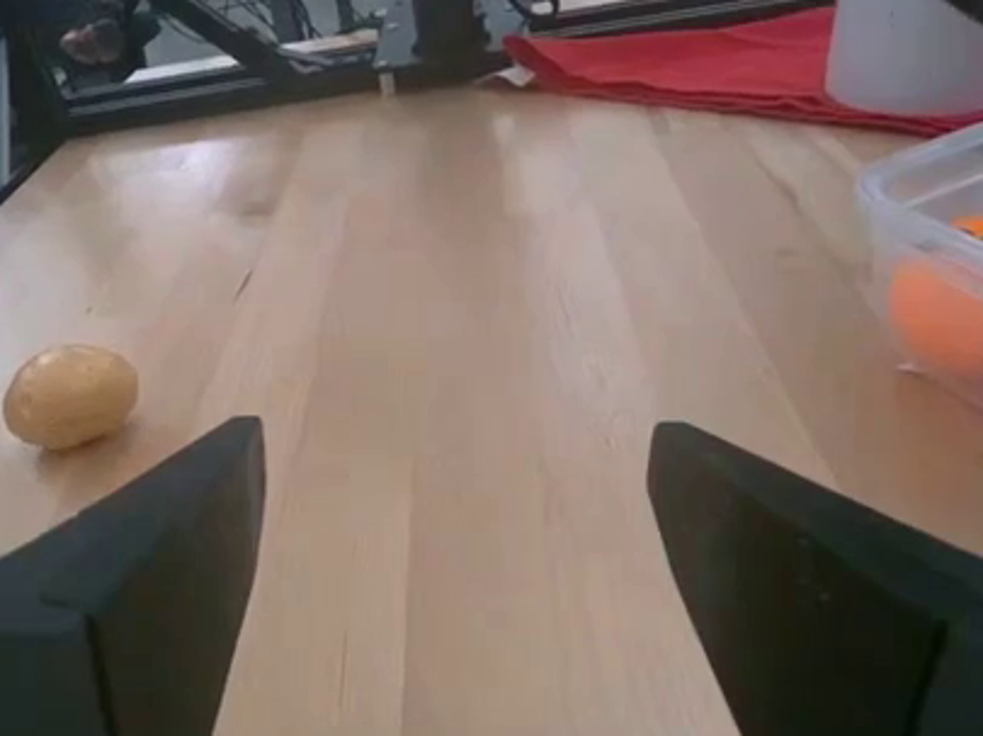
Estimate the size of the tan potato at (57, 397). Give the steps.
Physical span ≈ 5.5 cm
Edge pixels: (6, 397), (137, 397)
Apparent span = 137 − 6 = 131 px
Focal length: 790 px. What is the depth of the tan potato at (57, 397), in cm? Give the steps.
Depth = focal length × physical span ÷ apparent span = 790 × 5.5 ÷ 131 = 33.2 cm
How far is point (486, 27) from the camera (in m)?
0.625
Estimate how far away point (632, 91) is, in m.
0.541
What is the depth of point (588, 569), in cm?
24.8
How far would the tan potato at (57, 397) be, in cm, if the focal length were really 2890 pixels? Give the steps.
Depth = focal length × physical span ÷ apparent span = 2890 × 5.5 ÷ 131 = 121.3 cm
